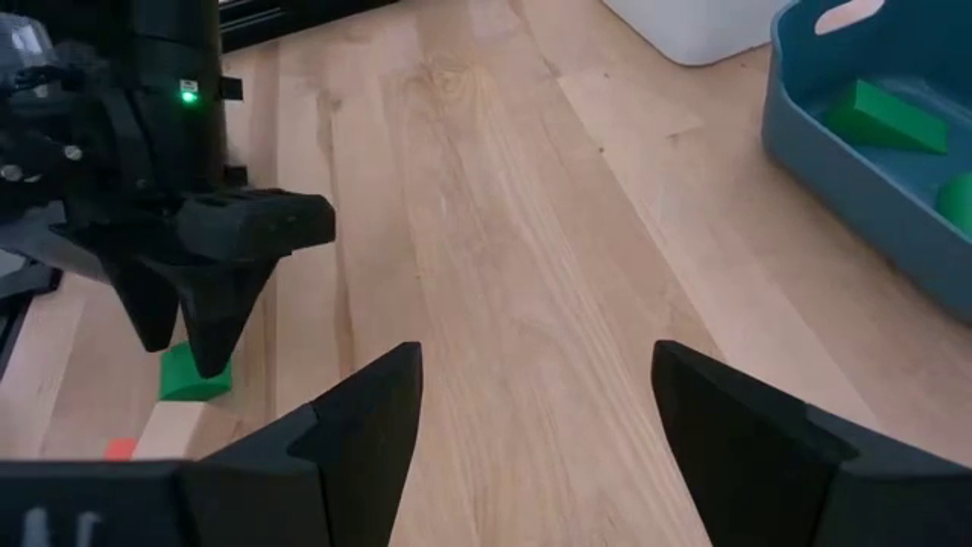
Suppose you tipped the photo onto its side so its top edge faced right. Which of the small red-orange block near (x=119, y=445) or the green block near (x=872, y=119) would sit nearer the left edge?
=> the small red-orange block
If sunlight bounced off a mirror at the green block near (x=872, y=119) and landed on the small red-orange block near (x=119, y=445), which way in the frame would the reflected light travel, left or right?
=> left
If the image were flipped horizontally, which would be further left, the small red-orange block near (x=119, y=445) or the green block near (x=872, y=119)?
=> the green block
